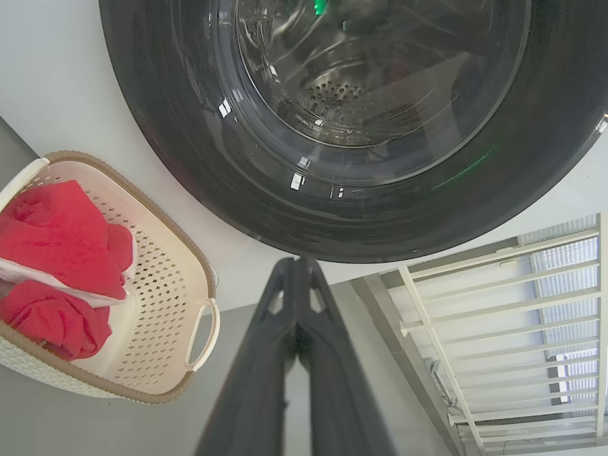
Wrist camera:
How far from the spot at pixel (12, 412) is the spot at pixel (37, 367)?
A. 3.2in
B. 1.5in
A
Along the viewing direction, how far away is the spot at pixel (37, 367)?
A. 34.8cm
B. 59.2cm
A
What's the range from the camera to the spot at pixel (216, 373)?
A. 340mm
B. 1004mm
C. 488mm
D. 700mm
D
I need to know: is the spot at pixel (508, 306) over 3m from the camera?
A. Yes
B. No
B
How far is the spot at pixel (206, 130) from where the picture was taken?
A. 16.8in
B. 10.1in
A
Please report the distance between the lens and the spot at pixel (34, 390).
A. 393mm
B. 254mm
A
